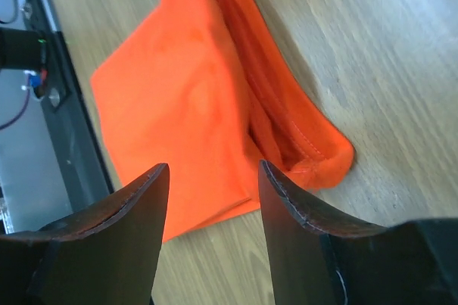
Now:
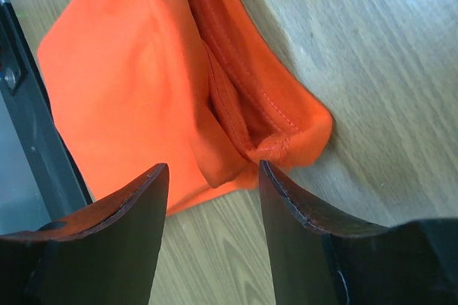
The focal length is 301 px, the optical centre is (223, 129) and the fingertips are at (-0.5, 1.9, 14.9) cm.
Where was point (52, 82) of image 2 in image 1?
[104, 105]
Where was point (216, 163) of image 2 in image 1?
[252, 183]
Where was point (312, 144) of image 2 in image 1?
[335, 170]
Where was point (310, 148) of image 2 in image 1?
[333, 173]
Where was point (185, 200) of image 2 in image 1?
[217, 215]
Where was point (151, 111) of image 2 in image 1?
[196, 136]
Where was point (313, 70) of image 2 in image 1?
[337, 108]
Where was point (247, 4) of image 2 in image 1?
[283, 51]
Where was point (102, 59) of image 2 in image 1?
[154, 89]
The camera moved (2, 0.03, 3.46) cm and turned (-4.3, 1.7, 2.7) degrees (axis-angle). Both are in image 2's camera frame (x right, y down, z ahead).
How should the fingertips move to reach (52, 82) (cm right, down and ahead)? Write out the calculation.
Match in image 1: (104, 105)
Lens distortion: small
With the camera's turn undone = (104, 105) rotated by (4.3, -1.7, -2.7) degrees = (91, 88)
Disparity in x = 91 − 52 = 39 px
Pixels from centre = 91 − 223 = -132 px
Depth = (focal length × move right − pixels from centre × move ahead) ÷ disparity = (301 × 2 − (-132) × 3.46) ÷ 39 = (602 − (-456.72)) ÷ 39 = 1058.72 ÷ 39 = 27.1 cm
Right of the camera ≈ -15.5 cm
Down from the camera ≈ -4.3 cm
Offset = (right, down, depth) − fingertips = (-15.5, -4.3, 27.1) − (-0.5, 1.9, 14.9) = (-15.0, -6.2, 12.2) cm
Between the fingers? no
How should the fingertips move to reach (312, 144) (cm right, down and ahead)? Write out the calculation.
Match in image 1: (335, 170)
Lens distortion: small, but the shift is too small to rely on once the turn is undone
Estimated depth ≈ 15.3 cm
Right of the camera = (x − centre x) × depth ÷ focal length = (312 − 223) × 15.3 ÷ 301 = 4.5 cm
Down from the camera = (y − centre y) × depth ÷ focal length = (144 − 129) × 15.3 ÷ 301 = 0.8 cm
Offset = (right, down, depth) − fingertips = (4.5, 0.8, 15.3) − (-0.5, 1.9, 14.9) = (5.0, -1.1, 0.4) cm
Between the fingers? no
